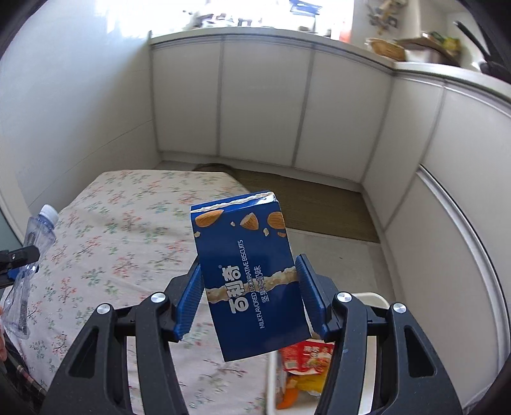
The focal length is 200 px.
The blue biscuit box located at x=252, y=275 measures 0.052 m across.
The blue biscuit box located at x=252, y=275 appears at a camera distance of 0.102 m.
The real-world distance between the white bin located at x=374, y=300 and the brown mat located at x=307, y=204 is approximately 0.649 m.
